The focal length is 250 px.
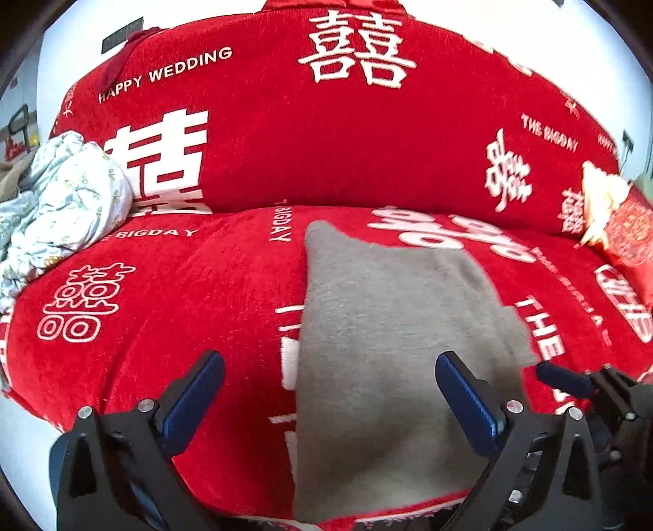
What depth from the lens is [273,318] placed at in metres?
0.254

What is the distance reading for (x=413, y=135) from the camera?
450mm

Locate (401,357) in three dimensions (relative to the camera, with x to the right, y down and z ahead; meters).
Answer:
(0.052, 0.056, 0.169)

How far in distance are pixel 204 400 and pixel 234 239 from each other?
0.358 metres

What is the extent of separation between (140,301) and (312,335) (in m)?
0.271

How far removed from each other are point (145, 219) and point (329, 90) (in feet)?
1.680

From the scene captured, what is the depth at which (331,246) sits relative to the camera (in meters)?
0.257

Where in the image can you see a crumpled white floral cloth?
(61,204)

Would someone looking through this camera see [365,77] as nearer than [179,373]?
No

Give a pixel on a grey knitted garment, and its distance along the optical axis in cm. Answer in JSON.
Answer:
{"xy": [380, 351], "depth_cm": 17.1}

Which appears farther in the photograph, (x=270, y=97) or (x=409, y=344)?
(x=270, y=97)

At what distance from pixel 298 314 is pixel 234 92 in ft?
1.710

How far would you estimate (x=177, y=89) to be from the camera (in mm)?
401

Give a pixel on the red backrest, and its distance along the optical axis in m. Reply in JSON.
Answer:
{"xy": [347, 135], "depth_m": 0.451}

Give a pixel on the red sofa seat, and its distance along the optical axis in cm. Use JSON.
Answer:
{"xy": [184, 311], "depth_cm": 26.5}

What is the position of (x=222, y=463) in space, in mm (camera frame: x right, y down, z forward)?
(-84, 146, 146)

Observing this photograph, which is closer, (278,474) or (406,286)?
(278,474)

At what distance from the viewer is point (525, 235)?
0.542 m

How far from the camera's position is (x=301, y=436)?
0.456ft

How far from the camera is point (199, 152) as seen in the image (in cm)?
46.9

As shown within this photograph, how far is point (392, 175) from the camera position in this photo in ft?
1.615
